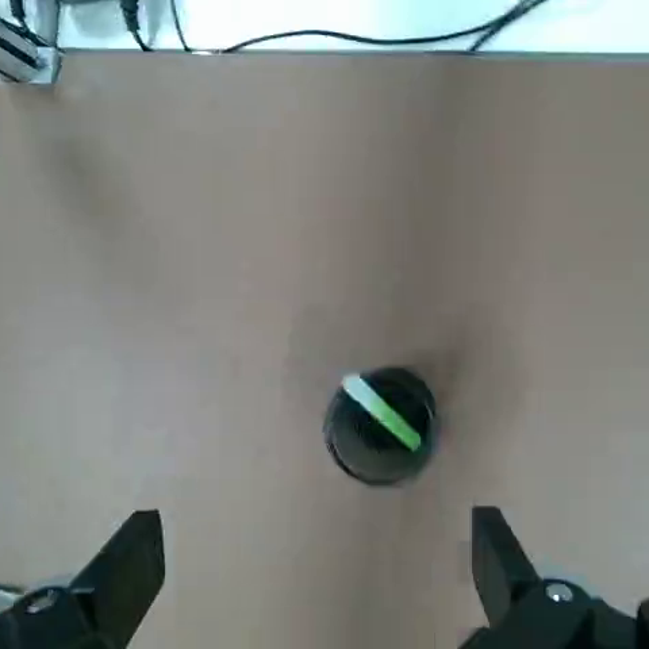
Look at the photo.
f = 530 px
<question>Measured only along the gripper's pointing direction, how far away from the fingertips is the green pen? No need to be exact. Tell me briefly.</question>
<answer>Estimated 267 mm.</answer>
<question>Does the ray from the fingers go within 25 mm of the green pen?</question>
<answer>no</answer>
